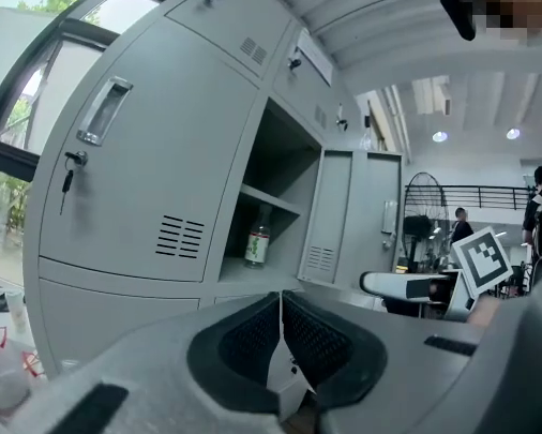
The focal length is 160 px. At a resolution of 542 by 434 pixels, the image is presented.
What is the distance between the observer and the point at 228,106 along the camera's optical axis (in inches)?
10.58

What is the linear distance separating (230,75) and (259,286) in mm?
459

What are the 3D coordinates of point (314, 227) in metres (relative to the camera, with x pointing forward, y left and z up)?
(0.468, -0.129, -0.032)

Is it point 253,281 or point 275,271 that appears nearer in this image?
point 253,281

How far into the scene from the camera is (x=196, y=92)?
0.225 meters

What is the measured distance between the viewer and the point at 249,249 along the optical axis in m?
0.484

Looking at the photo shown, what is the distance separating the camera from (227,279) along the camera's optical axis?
31.9cm

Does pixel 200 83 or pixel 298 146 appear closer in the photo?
pixel 200 83

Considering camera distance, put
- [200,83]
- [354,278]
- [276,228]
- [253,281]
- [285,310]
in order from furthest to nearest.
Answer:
[276,228], [354,278], [253,281], [200,83], [285,310]

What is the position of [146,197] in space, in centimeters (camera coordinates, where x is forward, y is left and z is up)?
(20.0, 18.0, 2.7)

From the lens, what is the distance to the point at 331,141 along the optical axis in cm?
52.4

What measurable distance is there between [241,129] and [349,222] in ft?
1.174

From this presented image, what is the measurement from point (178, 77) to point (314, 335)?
36.9 cm

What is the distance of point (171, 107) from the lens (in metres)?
0.205

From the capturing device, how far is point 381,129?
4.013m

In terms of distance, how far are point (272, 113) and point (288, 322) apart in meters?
0.437

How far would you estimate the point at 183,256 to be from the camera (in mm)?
243

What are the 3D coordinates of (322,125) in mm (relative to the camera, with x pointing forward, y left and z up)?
(486, -174, 307)

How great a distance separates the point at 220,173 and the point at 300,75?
1.376 ft

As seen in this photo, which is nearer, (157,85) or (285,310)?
(285,310)

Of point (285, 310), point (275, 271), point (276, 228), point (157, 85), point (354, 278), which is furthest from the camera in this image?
point (276, 228)

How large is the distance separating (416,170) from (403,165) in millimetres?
6424

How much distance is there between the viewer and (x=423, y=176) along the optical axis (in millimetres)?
4132
